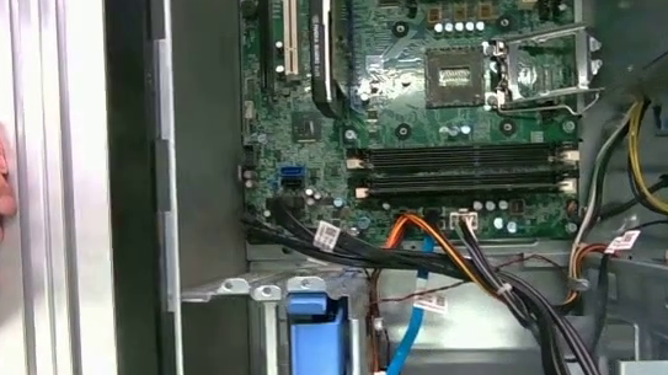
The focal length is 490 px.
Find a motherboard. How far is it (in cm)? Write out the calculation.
Position in the image: (418, 68)
Edge pixels: (244, 88), (589, 88)
Size in the image = 589 - 244 = 345 px
Physical size ≈ 24.7 cm
Depth = focal length · physical size / size in the image = 490 · 24.7 / 345 = 35.1 cm
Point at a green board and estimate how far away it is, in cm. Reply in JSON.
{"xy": [423, 0], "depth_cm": 35.6}
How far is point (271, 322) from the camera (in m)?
0.227
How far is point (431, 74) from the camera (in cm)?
35.5
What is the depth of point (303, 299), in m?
0.219
